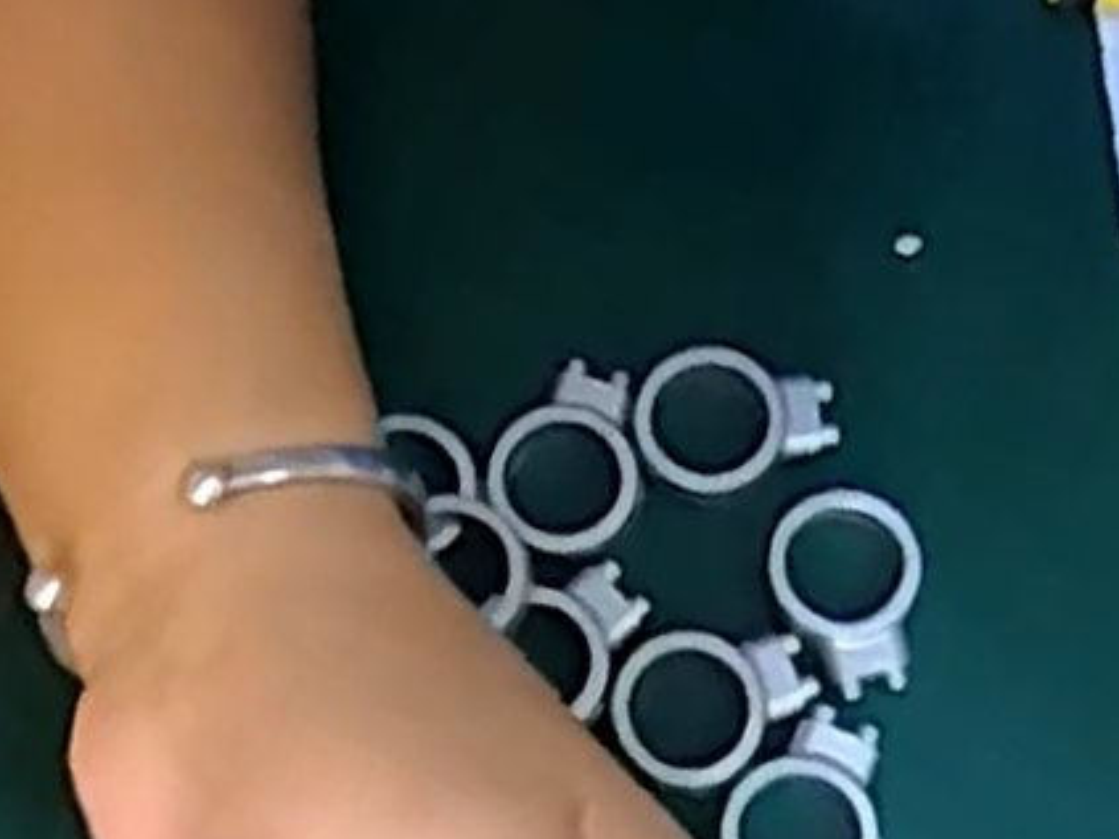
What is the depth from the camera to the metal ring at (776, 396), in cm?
32.7
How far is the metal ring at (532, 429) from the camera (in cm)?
32.4
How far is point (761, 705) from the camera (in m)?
0.312
